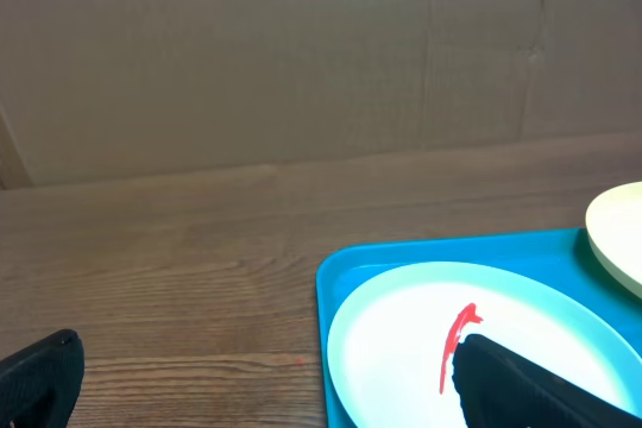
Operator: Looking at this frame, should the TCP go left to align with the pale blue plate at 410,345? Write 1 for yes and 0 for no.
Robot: 0
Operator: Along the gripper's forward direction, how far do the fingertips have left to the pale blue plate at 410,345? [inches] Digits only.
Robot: 5.5
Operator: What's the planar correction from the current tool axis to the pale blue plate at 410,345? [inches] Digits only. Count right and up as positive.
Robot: (4.1, -5.4)
